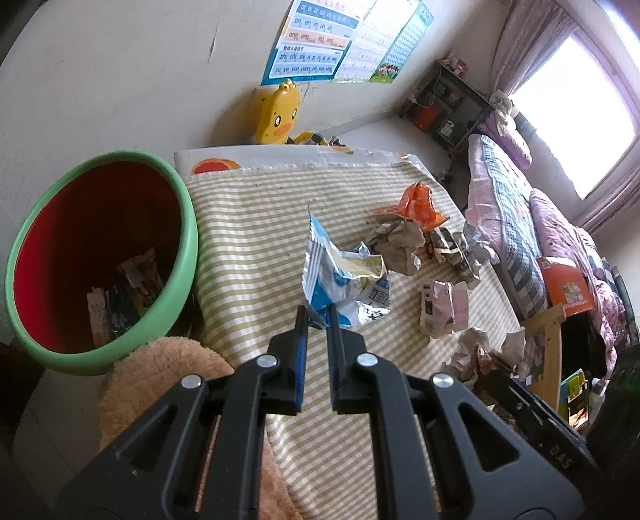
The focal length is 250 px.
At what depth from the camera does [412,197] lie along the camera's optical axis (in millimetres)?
363

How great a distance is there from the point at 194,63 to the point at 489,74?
2.727 meters

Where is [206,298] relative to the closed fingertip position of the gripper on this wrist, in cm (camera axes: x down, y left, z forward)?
(0.6, 9.7, 6.5)

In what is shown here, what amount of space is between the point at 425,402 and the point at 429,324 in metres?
0.247

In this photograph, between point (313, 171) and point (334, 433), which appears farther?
point (313, 171)

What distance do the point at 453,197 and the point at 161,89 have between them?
1526 mm

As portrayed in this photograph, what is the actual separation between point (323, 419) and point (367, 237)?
234mm

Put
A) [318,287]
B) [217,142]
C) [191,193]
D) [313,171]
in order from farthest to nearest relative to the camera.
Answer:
[217,142] → [313,171] → [191,193] → [318,287]

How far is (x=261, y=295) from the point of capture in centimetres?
23.3

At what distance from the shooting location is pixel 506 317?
1.275 feet

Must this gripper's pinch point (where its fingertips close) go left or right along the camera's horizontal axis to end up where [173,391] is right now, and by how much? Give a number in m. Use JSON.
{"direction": "left", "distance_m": 0.046}

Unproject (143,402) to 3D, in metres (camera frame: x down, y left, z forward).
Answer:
(0.088, 0.102, 0.095)

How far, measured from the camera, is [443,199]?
490 mm

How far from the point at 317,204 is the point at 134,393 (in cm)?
29.4

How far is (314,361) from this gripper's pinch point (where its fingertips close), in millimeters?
113

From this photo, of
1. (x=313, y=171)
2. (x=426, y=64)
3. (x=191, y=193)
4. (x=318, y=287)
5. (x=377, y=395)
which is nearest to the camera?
(x=377, y=395)

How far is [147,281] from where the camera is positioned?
30.9cm

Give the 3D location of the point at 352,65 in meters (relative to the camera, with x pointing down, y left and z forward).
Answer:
(-0.791, -0.143, 0.827)

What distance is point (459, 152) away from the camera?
2006 millimetres

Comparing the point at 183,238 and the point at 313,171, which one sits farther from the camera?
the point at 313,171

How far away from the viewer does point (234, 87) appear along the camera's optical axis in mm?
504

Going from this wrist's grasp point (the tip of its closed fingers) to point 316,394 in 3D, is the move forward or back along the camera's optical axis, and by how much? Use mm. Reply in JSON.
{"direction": "forward", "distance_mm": 72}

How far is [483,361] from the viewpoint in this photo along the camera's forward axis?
0.138 m

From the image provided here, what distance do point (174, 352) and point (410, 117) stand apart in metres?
2.630

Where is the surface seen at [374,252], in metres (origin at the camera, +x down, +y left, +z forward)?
(0.002, -0.069, 0.299)

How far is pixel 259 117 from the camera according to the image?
2.267ft

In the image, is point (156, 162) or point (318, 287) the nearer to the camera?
point (318, 287)
